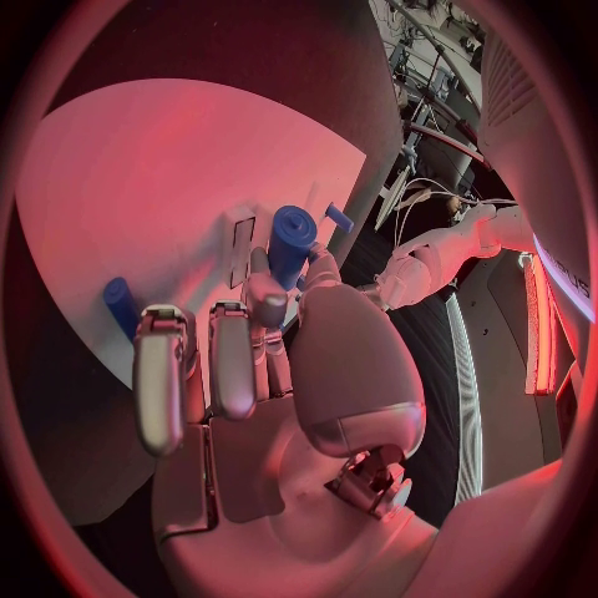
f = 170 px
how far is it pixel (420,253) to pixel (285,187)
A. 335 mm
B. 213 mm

A.

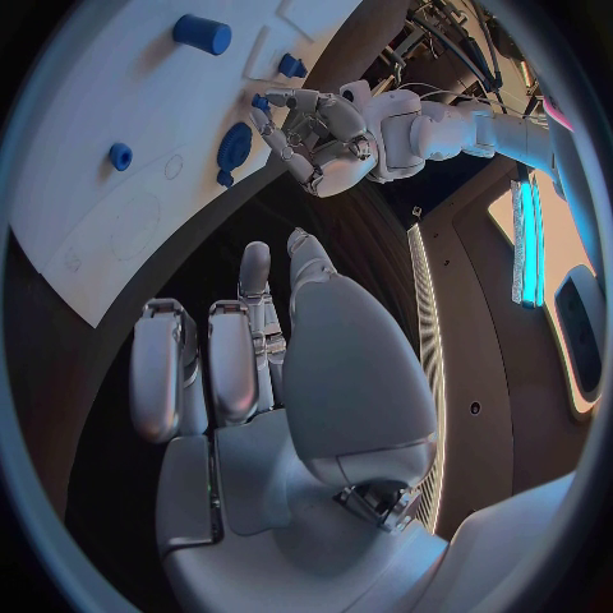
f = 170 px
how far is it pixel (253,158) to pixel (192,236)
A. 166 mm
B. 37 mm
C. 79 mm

A.

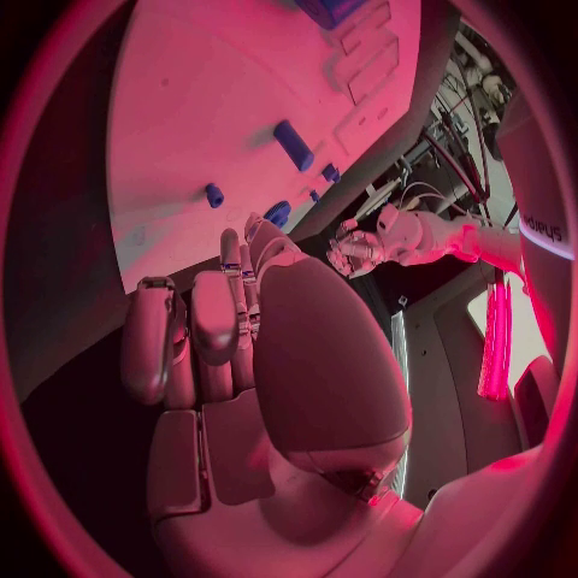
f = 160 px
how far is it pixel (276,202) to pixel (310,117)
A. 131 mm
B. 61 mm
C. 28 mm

A.

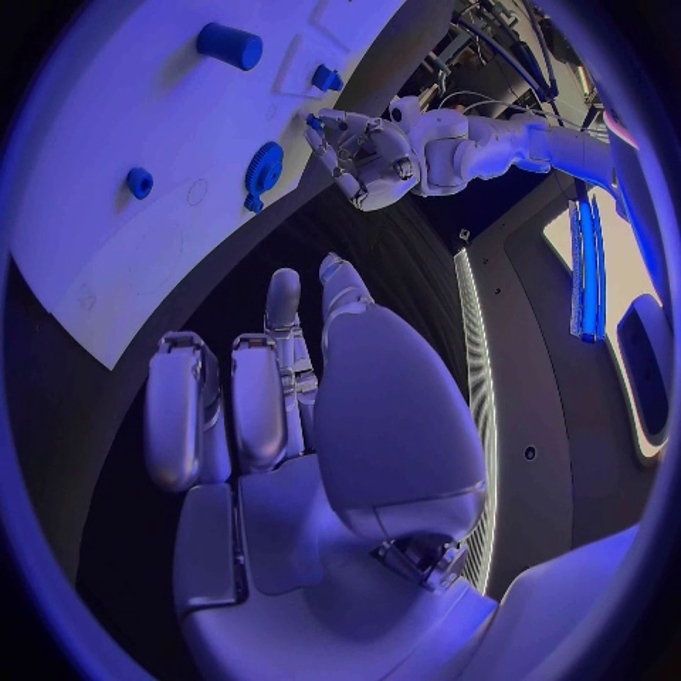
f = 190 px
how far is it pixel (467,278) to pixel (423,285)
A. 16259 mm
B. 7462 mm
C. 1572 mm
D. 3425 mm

C.

